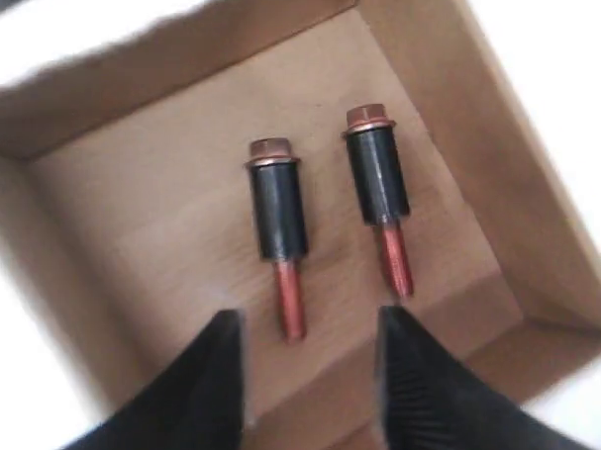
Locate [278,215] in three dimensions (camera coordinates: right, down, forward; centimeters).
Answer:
(-0.8, -0.4, 18.5)

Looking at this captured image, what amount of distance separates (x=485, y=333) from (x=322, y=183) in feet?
0.325

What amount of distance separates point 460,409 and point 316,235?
139 mm

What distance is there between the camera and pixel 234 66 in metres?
0.203

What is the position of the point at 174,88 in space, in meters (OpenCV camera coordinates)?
(-0.051, -0.056, 0.198)

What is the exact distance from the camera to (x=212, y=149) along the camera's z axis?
0.664 ft

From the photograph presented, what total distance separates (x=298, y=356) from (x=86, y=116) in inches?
4.94

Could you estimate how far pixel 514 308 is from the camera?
22.4 centimetres

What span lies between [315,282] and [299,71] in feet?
0.298

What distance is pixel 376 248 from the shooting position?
21.4 centimetres

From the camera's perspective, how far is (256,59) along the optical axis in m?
0.205

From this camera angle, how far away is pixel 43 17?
0.468 feet

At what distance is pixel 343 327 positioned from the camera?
212mm

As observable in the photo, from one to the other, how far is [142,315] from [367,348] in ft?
0.307

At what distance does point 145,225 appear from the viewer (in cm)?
19.9

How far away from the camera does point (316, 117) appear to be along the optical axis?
0.688 feet

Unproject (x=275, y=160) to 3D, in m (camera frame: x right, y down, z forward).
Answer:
(-0.009, -0.025, 0.185)

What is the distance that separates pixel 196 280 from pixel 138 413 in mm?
129
